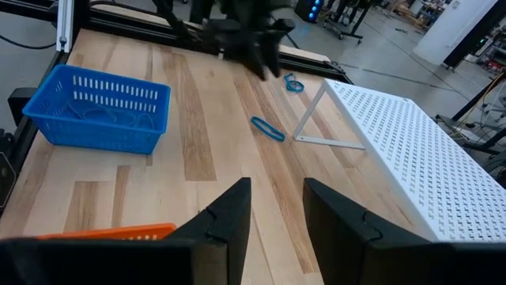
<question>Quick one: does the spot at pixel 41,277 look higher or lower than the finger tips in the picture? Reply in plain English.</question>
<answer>The spot at pixel 41,277 is lower in the picture.</answer>
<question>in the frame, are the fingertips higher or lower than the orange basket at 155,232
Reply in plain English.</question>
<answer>The fingertips are higher in the frame.</answer>
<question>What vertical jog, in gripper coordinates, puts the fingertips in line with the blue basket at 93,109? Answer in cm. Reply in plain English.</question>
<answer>The up/down move of the end effector in its own frame that lines it up with the blue basket at 93,109 is 3.4 cm down.</answer>
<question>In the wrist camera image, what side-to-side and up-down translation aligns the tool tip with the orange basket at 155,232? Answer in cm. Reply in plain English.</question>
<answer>Pointing the fingers straight at the orange basket at 155,232 calls for a shift of 10.5 cm left and 11.0 cm down.</answer>
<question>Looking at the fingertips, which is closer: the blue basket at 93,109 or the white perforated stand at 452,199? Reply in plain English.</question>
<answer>Considering the blue basket at 93,109 and the white perforated stand at 452,199, the one nearest the gripper tips turns out to be the white perforated stand.</answer>
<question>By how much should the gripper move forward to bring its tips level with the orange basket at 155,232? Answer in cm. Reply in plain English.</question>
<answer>Depth-wise, along the approach, the orange basket at 155,232 lies in front of the fingers by 10.4 cm.</answer>
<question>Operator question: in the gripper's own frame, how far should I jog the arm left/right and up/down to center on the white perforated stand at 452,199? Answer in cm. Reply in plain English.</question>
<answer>In the end effector's frame, pointing the fingers straight at the white perforated stand at 452,199 calls for a shift of 22.8 cm right and 11.4 cm down.</answer>
